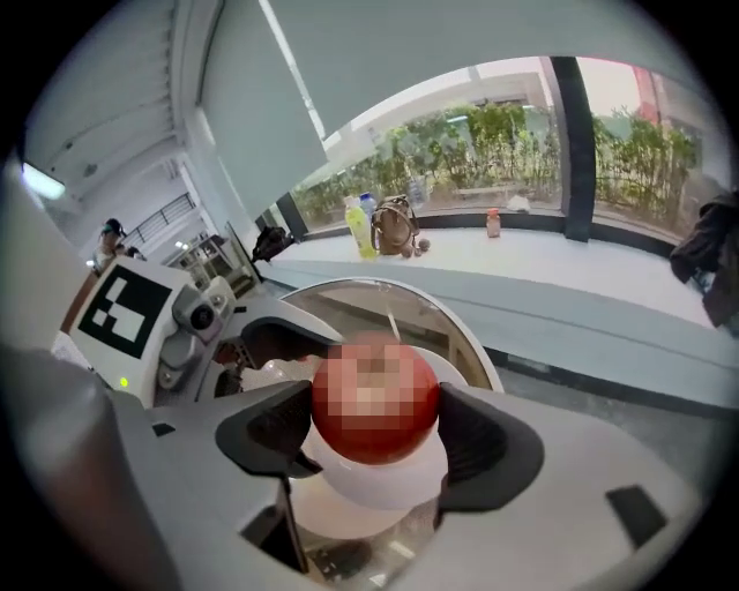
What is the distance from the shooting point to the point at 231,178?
149.2 centimetres

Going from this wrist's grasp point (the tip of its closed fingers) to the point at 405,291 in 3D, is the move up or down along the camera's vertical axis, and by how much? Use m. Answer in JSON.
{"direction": "up", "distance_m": 0.063}

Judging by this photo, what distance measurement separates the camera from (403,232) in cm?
60.0

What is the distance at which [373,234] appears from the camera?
0.596 m

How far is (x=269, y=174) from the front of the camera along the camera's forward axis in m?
1.025

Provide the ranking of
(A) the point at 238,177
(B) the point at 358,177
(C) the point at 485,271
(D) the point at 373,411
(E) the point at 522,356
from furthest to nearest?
(A) the point at 238,177, (B) the point at 358,177, (E) the point at 522,356, (C) the point at 485,271, (D) the point at 373,411

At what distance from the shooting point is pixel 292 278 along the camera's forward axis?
54.55 inches

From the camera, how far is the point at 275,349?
0.573 ft

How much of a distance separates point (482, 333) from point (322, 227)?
1345 millimetres

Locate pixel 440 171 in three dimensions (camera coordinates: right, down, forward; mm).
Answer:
(317, -577, 672)

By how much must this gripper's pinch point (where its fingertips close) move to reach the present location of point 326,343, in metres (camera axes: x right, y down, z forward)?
(-0.035, -0.009, 0.051)

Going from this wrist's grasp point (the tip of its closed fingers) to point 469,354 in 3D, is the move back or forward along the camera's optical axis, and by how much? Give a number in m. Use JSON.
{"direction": "forward", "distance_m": 0.081}

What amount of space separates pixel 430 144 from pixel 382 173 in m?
0.320

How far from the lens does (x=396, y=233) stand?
59.3 cm

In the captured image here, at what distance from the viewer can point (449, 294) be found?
50.0cm

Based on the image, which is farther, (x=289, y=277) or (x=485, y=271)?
(x=289, y=277)

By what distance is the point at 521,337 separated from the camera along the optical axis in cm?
42.0

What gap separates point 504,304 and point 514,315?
1.96 inches

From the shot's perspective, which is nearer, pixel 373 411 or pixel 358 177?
pixel 373 411

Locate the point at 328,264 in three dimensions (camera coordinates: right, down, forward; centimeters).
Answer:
(-21.5, -15.9, 85.0)

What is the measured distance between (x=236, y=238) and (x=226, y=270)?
3.660ft

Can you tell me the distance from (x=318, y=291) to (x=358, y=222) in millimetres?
307

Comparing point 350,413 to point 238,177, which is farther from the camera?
point 238,177

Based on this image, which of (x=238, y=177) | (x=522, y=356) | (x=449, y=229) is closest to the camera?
(x=522, y=356)

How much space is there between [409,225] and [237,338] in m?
0.595

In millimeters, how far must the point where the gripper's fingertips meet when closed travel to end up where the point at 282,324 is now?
93

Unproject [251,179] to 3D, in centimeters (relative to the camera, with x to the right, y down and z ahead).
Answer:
(-110.4, -107.7, 123.5)
